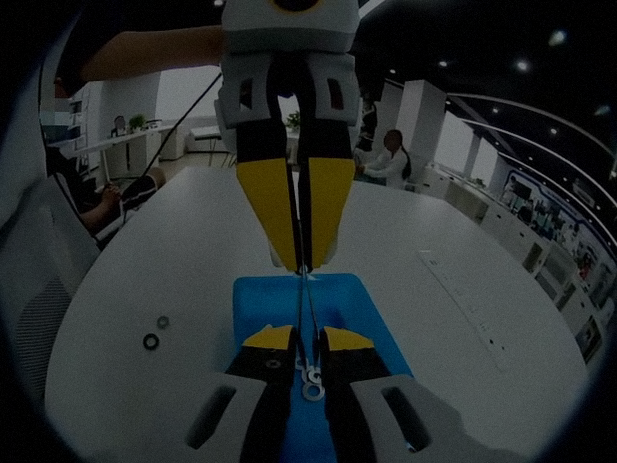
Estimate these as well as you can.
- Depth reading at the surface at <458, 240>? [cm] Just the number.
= 48.1
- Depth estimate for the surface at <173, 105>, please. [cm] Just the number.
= 305.5
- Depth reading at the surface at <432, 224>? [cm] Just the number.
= 53.7
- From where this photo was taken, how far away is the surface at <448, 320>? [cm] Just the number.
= 22.7
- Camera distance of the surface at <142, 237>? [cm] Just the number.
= 25.3
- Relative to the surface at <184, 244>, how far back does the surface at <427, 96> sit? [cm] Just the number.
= 260.2
